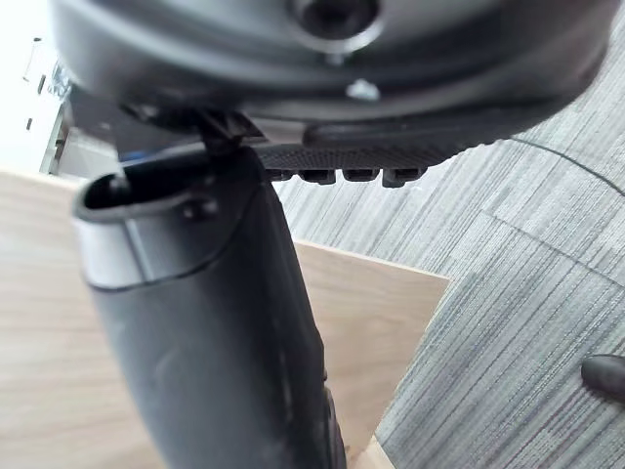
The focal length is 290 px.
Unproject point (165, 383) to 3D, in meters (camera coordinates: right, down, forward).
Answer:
(-0.025, 0.024, 0.049)

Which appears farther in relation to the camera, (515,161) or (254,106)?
(515,161)

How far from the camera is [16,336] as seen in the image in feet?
0.729

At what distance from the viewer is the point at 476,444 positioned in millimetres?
595

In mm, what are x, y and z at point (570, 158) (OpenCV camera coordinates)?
(485, -155, 565)

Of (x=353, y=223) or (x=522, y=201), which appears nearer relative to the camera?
(x=522, y=201)

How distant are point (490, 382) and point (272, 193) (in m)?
0.705

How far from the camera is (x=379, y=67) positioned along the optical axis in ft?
0.145

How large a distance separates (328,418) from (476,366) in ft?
2.199

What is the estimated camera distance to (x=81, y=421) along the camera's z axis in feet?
0.917

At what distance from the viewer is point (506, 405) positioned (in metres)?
0.570

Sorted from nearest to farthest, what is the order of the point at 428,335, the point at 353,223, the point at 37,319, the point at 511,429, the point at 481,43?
the point at 481,43
the point at 37,319
the point at 511,429
the point at 428,335
the point at 353,223

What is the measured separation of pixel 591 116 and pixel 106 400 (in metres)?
0.866

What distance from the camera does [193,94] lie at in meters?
0.047

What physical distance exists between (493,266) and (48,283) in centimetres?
70.4

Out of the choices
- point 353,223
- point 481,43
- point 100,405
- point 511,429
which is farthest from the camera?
point 353,223

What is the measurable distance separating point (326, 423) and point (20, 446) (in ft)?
1.153

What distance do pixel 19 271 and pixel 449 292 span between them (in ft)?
2.323

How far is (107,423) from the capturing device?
0.975 ft

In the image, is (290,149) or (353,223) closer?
(290,149)

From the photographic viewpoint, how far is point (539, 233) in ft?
1.899

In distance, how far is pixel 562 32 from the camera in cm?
4.2

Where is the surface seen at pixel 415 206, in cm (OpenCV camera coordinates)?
(25.6, -8.6, 77.9)
